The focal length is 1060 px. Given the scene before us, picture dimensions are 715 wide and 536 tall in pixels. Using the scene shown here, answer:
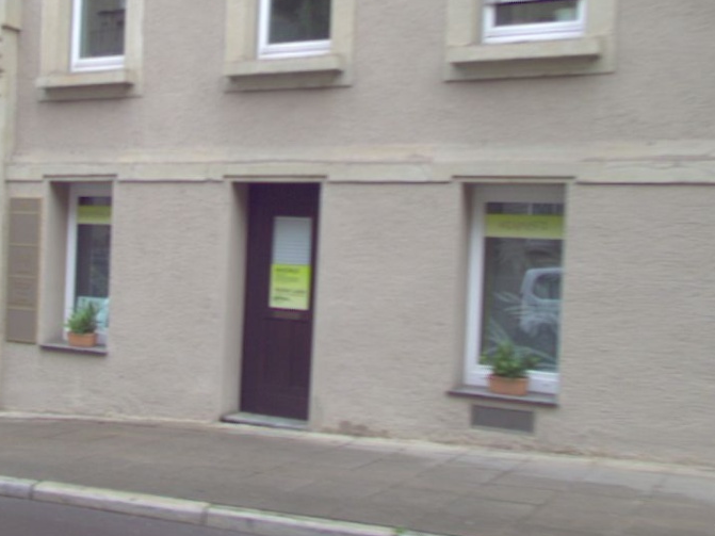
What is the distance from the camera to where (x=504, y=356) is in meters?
9.06

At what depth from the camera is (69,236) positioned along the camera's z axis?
1123 cm

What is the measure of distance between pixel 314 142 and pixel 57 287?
338cm

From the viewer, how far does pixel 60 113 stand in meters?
11.0

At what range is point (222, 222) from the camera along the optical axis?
10.1m

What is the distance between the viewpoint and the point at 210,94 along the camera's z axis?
33.5ft

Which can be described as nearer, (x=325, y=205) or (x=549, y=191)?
(x=549, y=191)

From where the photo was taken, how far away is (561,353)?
30.7 ft

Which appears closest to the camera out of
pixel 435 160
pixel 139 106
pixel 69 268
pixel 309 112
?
pixel 435 160

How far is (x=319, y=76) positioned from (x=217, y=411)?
126 inches

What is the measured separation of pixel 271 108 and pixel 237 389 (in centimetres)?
264

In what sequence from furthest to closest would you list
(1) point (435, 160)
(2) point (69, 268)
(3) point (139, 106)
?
(2) point (69, 268) → (3) point (139, 106) → (1) point (435, 160)

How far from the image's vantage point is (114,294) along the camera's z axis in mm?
10537

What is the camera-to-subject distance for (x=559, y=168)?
345 inches

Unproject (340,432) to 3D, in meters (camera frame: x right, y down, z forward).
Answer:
(-0.17, 1.41, 9.55)

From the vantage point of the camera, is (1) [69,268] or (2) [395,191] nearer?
(2) [395,191]

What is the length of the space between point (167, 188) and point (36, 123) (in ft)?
6.44

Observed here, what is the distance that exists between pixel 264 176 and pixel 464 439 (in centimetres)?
289

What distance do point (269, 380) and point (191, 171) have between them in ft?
6.89

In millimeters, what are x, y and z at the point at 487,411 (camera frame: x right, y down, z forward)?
(1068, 1184, 9353)

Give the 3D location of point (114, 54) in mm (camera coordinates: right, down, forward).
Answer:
(-2955, -2527, 12657)

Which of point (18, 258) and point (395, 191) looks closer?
point (395, 191)

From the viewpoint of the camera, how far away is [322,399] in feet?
31.5
